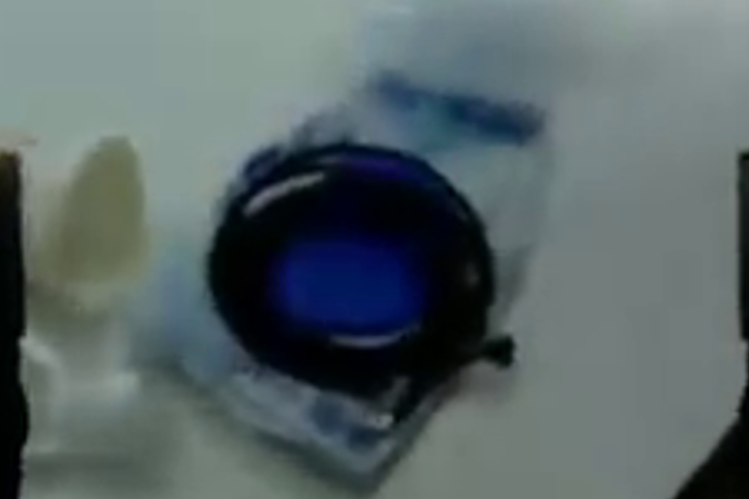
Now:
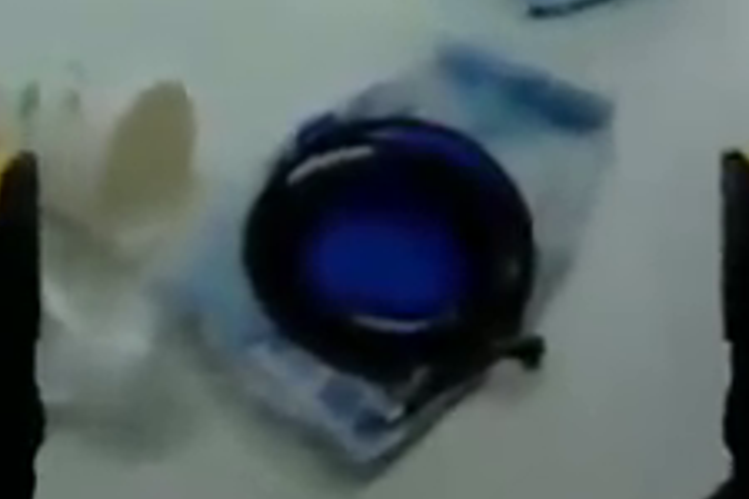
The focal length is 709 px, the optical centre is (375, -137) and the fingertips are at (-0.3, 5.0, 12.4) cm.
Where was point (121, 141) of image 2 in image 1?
[73, 200]
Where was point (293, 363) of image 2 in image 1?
[276, 388]
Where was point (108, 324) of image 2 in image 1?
[88, 370]
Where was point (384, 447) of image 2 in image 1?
[380, 456]
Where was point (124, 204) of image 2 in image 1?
[82, 262]
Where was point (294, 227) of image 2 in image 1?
[257, 258]
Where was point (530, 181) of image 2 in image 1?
[477, 192]
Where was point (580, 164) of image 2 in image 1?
[524, 171]
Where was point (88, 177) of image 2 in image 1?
[43, 235]
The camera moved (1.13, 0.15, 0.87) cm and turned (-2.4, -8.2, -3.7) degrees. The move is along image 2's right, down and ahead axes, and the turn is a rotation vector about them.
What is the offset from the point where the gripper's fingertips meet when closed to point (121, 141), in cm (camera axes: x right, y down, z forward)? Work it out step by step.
In image 1: (73, 200)
Lens distortion: too large to triangulate
Estimated depth ≈ 22.4 cm
Right of the camera ≈ -8.9 cm
Down from the camera ≈ 9.8 cm
Offset = (right, down, depth) - fingertips = (-8.9, 9.8, 22.4) - (-0.3, 5.0, 12.4) = (-8.6, 4.8, 10.0) cm
Between the fingers? no
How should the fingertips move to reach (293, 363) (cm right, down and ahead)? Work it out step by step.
In image 1: (276, 388)
Lens distortion: too large to triangulate
Estimated depth ≈ 19.4 cm
Right of the camera ≈ -2.8 cm
Down from the camera ≈ 16.9 cm
Offset = (right, down, depth) - fingertips = (-2.8, 16.9, 19.4) - (-0.3, 5.0, 12.4) = (-2.5, 11.9, 7.0) cm
Between the fingers? no
